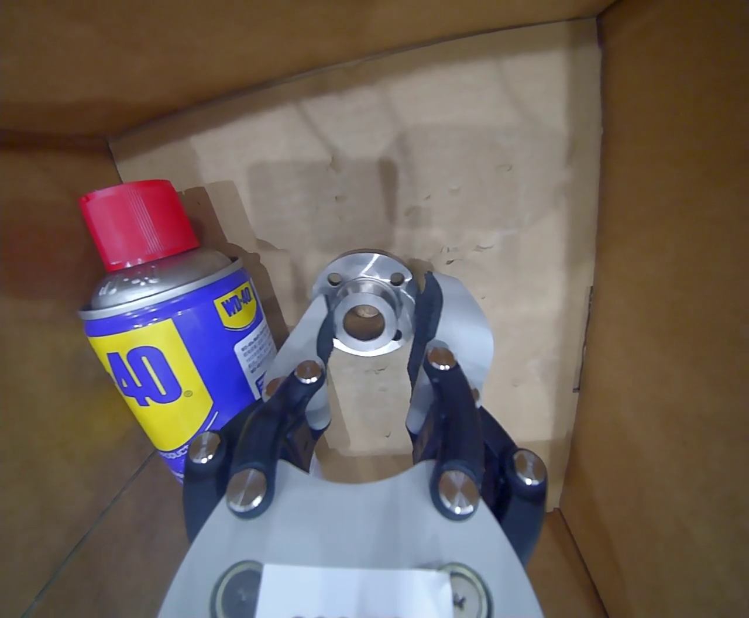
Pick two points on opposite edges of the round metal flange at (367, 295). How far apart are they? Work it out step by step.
Real span ≈ 5.1 cm
Opposite edges: (348, 253), (392, 351)
Apparent span = √((392 - 348)² + (351 - 253)²) = 107 px
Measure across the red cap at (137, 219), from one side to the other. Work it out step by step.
Real span ≈ 2.7 cm
Opposite edges: (127, 183), (150, 261)
Apparent span = √((150 - 127)² + (261 - 183)²) = 81 px
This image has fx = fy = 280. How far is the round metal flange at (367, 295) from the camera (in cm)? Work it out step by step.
Distance = focal length · real span / apparent span = 280 · 5.1 / 107 = 13.3 cm
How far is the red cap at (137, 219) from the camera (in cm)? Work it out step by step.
Distance = focal length · real span / apparent span = 280 · 2.7 / 81 = 9.3 cm
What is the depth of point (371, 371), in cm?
16.0
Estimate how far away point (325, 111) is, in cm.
11.1
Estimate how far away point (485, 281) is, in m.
0.13
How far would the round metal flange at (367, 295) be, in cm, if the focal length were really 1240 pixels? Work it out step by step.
Distance = focal length · real span / apparent span = 1240 · 5.1 / 107 = 59.1 cm
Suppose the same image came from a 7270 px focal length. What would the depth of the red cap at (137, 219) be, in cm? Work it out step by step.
Distance = focal length · real span / apparent span = 7270 · 2.7 / 81 = 242.3 cm
